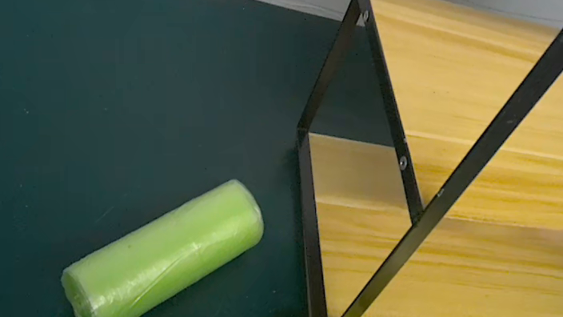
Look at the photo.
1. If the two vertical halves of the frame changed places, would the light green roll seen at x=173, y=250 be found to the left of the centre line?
no
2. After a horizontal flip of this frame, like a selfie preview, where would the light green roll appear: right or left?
right
